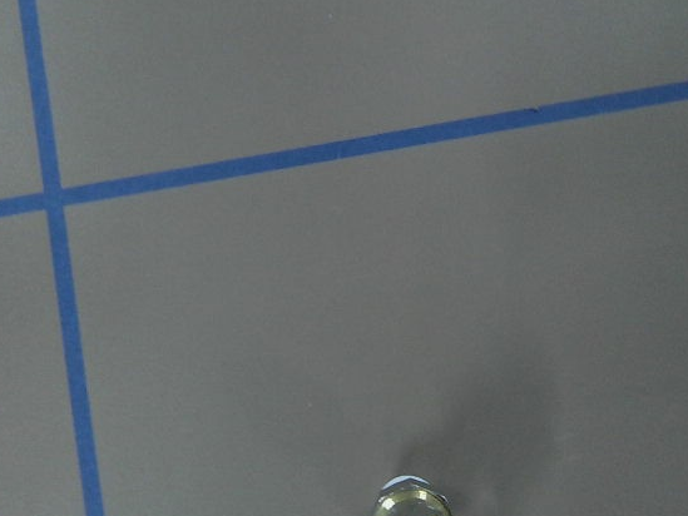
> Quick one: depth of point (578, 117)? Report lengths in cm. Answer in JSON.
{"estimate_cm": 32.3}
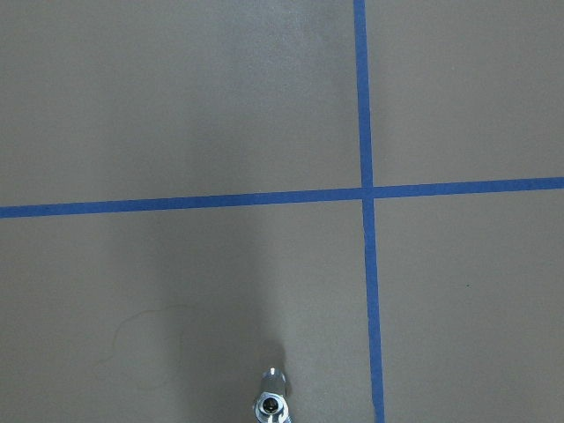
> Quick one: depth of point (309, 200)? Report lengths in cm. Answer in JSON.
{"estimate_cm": 35.2}
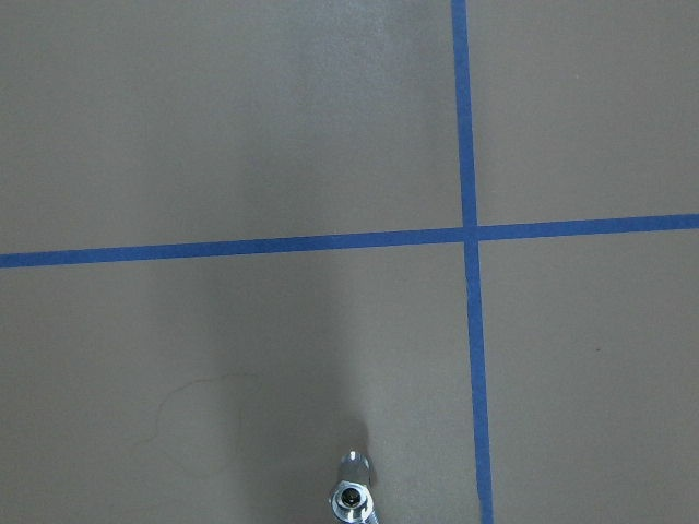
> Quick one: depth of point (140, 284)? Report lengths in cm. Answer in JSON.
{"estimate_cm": 35.8}
